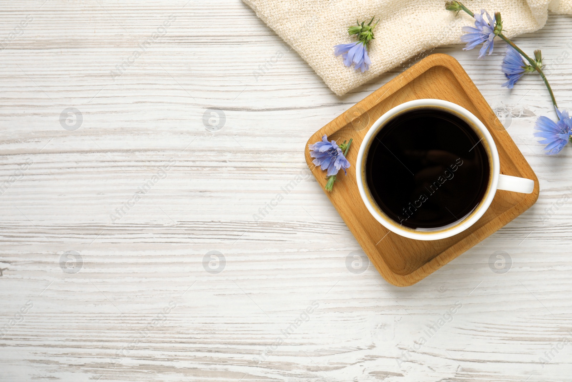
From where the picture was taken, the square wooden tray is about 33.9 cm away.
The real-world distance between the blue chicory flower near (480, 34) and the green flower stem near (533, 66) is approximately 4.9 cm.
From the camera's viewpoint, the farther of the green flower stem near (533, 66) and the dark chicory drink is the green flower stem.
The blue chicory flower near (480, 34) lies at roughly 33.5 cm from the camera.
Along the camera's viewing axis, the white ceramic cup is 28.1 cm out.
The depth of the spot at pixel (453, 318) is 36.5 cm.
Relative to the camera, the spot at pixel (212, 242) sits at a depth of 37.6 cm.
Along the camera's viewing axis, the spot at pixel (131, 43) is 37.7 cm out.
